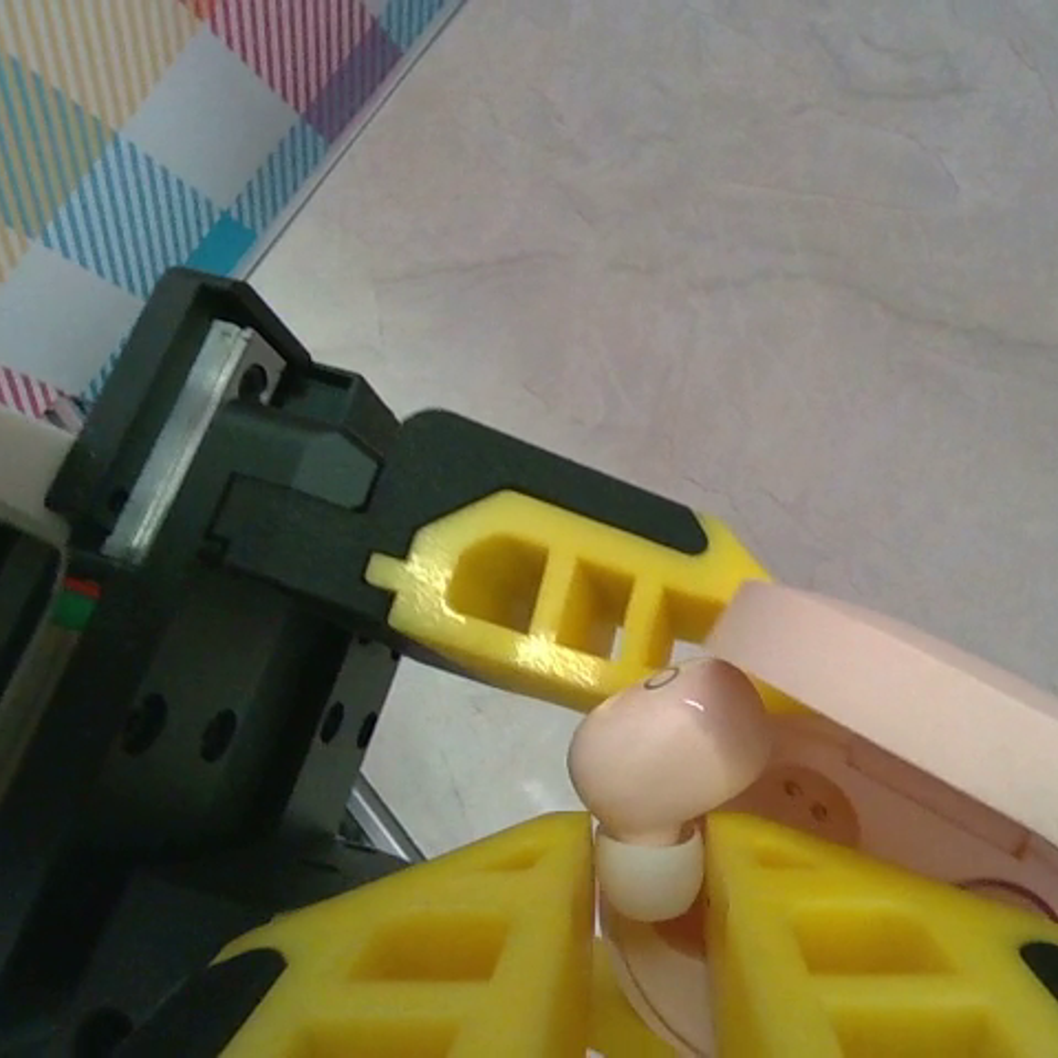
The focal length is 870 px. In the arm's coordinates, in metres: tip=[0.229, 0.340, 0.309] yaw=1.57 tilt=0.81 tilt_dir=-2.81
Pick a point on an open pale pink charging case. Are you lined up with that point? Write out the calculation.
Open pale pink charging case: at (975, 761)
Going straight down, the gripper lands at: (647, 858)
Offset right in the picture: about 0.034 m
Offset up in the picture: about 0.009 m
Picture right, in the arm's axes = (cos(yaw), sin(yaw)) = (cos(1.57), sin(1.57)) = (0.001, 1.000)
Picture up, in the arm's axes = (-sin(yaw), cos(yaw)) = (-1.000, 0.001)
Move = offset right * picture right + offset up * picture up = 0.034 * (0.001, 1.000) + 0.009 * (-1.000, 0.001) = (-0.009, 0.034) m
Target = tip + move = (0.229, 0.340) + (-0.009, 0.034) = (0.220, 0.374) m
Distance to move = sqrt((-0.009)^2 + 0.034^2) = 0.035 m
Lined up (within 0.02 m)? 0.035 >= 0.02, so no
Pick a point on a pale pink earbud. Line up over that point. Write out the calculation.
Pale pink earbud: at (666, 761)
Going straight down, the gripper lands at: (647, 858)
Offset right in the picture: about 0.006 m
Offset up in the picture: about 0.010 m
Picture right, in the arm's axes = (cos(yaw), sin(yaw)) = (cos(1.57), sin(1.57)) = (0.001, 1.000)
Picture up, in the arm's axes = (-sin(yaw), cos(yaw)) = (-1.000, 0.001)
Move = offset right * picture right + offset up * picture up = 0.006 * (0.001, 1.000) + 0.010 * (-1.000, 0.001) = (-0.010, 0.006) m
Target = tip + move = (0.229, 0.340) + (-0.010, 0.006) = (0.219, 0.346) m
Distance to move = sqrt((-0.010)^2 + 0.006^2) = 0.012 m
Lined up already (within 0.02 m)? 0.012 < 0.02, so yes
